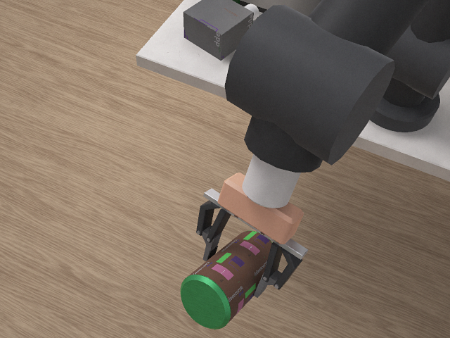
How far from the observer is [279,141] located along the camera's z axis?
0.427 meters

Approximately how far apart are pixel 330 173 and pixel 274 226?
120.3 centimetres

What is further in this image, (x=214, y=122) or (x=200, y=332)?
(x=214, y=122)

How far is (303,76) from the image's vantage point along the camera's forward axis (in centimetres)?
38.6

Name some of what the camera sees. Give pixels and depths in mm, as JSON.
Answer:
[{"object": "box", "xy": [216, 25], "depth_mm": 869}]

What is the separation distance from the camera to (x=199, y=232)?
0.553 metres

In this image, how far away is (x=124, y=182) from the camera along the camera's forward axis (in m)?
1.592

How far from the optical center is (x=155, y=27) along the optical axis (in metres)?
2.061

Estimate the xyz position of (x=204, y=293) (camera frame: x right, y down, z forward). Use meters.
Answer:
(-0.021, 0.131, 0.508)

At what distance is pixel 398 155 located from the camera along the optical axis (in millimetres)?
806

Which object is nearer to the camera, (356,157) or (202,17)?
(202,17)

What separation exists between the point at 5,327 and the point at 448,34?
1266mm

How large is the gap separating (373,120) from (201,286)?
0.468 metres

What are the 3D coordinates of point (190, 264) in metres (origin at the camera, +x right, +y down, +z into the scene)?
(-0.102, 0.284, 1.433)

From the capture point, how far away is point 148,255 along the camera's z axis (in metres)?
1.443

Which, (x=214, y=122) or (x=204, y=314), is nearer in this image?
(x=204, y=314)

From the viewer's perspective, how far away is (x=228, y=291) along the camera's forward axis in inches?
19.82

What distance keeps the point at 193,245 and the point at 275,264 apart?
3.187 feet
